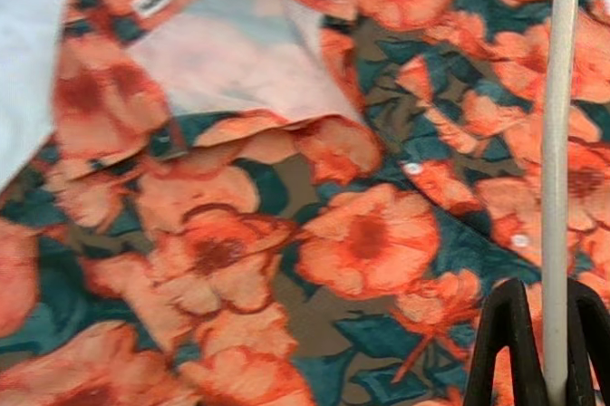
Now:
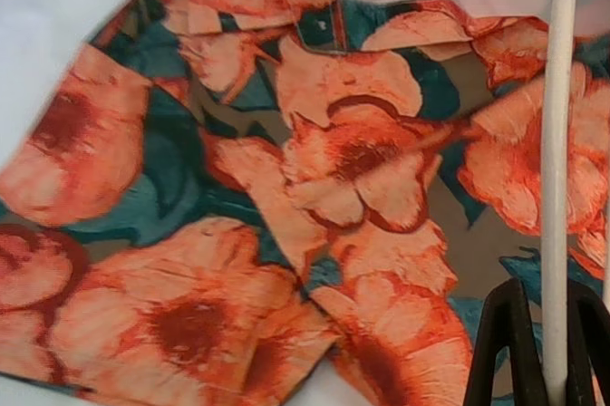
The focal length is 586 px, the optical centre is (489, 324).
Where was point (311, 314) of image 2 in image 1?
[181, 384]
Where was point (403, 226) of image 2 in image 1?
[252, 309]
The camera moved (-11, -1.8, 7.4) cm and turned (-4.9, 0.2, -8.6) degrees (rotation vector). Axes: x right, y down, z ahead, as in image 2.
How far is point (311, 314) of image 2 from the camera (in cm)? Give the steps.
In image 1: (181, 384)
Lens distortion: small
With the camera's turn undone = (181, 384) rotated by (4.9, -0.2, 8.6) degrees = (177, 287)
Parallax in x = 177 - 311 = -134 px
Pixels from centre = 177 - 489 = -312 px
Depth = (focal length · move right - pixels from centre · move ahead) / parallax = (586 · (-11) - (-312) · 7.4) / (-134) = (-6446 - (-2308.8)) / (-134) = -4137.2 / (-134) = 30.9 cm
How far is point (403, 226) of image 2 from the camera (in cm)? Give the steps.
In image 1: (252, 309)
Lens distortion: small
With the camera's turn undone = (252, 309) rotated by (4.9, -0.2, 8.6) degrees = (256, 223)
Parallax in x = 256 - 403 = -147 px
Pixels from centre = 256 - 489 = -233 px
Depth = (focal length · move right - pixels from centre · move ahead) / parallax = (586 · (-11) - (-233) · 7.4) / (-147) = (-6446 - (-1724.2)) / (-147) = -4721.8 / (-147) = 32.1 cm
